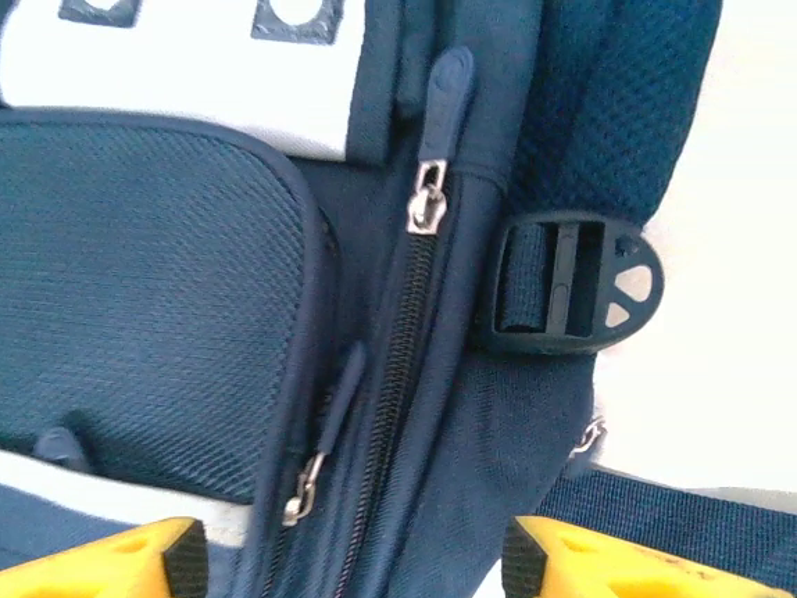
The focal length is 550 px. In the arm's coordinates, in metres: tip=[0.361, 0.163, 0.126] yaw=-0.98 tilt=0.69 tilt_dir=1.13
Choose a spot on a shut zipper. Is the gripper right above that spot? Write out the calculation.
Shut zipper: at (388, 403)
Spot straight below the gripper: (431, 500)
Gap right in the image ≈ -0.009 m
Gap up in the image ≈ 0.024 m
Image right, in the arm's axes = (cos(yaw), sin(yaw)) = (cos(-0.98), sin(-0.98)) = (0.557, -0.830)
Image up, in the arm's axes = (-sin(yaw), cos(yaw)) = (0.830, 0.557)
Move = gap right · image right + gap up · image up = -0.009 · (0.557, -0.830) + 0.024 · (0.830, 0.557) = (0.015, 0.021) m
Target = tip + move = (0.361, 0.163) + (0.015, 0.021) = (0.376, 0.184) m
Distance to move = √(0.015² + 0.021²) = 0.026 m
Lined up (within 0.02 m)? 0.026 ≥ 0.02, so no
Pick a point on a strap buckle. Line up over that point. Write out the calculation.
Strap buckle: at (568, 285)
Spot straight below the gripper: (431, 500)
Gap right in the image ≈ 0.035 m
Gap up in the image ≈ 0.051 m
Image right, in the arm's axes = (cos(yaw), sin(yaw)) = (cos(-0.98), sin(-0.98)) = (0.557, -0.830)
Image up, in the arm's axes = (-sin(yaw), cos(yaw)) = (0.830, 0.557)
Move = gap right · image right + gap up · image up = 0.035 · (0.557, -0.830) + 0.051 · (0.830, 0.557) = (0.062, -0.001) m
Target = tip + move = (0.361, 0.163) + (0.062, -0.001) = (0.423, 0.162) m
Distance to move = √(0.062² + (-0.001)²) = 0.062 m
Already lined up (within 0.02 m)? 0.062 ≥ 0.02, so no
